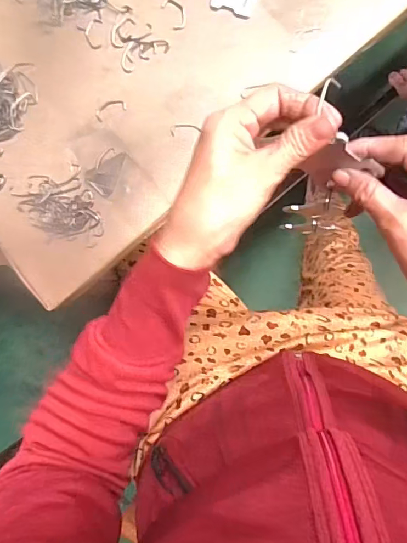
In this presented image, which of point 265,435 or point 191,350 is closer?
point 265,435

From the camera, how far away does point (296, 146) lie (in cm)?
24.8

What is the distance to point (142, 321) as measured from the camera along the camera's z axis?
0.28 m

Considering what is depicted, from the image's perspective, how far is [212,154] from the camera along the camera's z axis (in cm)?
24.5

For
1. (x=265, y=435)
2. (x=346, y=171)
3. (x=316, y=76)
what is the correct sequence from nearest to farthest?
(x=346, y=171) < (x=265, y=435) < (x=316, y=76)

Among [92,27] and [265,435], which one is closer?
[265,435]

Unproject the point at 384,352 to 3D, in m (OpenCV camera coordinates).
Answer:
(0.202, 0.090, 0.497)

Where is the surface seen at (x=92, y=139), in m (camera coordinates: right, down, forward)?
(-0.117, -0.139, 0.445)

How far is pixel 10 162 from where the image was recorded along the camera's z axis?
0.46 m

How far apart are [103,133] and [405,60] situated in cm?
93.6

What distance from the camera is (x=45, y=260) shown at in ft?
1.48

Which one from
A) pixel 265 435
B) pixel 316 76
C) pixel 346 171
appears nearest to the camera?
pixel 346 171

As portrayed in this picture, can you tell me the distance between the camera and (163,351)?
0.30 m

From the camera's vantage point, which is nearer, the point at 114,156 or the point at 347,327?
the point at 114,156

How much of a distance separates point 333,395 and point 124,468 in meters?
0.18

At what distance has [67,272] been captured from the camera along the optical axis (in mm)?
451

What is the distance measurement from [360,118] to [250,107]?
0.95m

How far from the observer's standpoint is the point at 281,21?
42.6cm

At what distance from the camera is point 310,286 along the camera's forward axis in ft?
2.27

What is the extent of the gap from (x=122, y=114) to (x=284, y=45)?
18.2cm

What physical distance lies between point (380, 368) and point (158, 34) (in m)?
0.43

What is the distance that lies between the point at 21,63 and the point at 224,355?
39.6 centimetres

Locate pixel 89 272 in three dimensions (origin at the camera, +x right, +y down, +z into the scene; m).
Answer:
(-0.118, 0.001, 0.449)
